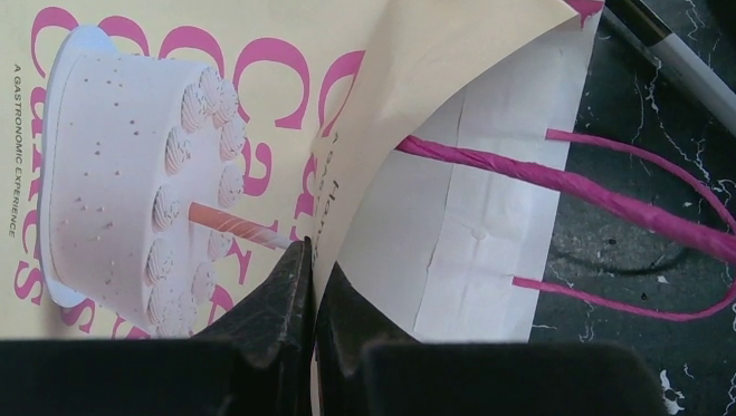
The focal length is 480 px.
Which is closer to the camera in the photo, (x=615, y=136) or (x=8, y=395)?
(x=8, y=395)

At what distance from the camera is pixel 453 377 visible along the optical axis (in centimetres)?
3.3

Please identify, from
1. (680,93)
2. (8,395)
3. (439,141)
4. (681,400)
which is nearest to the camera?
(8,395)

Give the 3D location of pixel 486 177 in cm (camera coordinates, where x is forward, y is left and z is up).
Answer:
(25.1, -5.9, 1.5)

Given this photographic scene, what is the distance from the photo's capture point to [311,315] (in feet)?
0.29

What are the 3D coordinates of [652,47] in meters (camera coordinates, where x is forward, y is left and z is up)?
(0.261, -0.147, 0.084)

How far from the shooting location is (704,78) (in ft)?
0.86

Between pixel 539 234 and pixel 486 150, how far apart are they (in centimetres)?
6.0

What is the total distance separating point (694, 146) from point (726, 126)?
0.02 meters

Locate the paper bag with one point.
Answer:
(189, 57)

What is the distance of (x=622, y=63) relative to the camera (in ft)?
0.87

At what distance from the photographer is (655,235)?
277 mm

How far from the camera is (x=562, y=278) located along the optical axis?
0.944 ft

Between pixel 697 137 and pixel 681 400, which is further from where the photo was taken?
pixel 681 400

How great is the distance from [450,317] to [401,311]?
2.8cm

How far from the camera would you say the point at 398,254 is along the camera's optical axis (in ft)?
0.90

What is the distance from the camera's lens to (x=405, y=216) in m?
0.27

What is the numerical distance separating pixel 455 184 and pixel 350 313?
0.566 ft
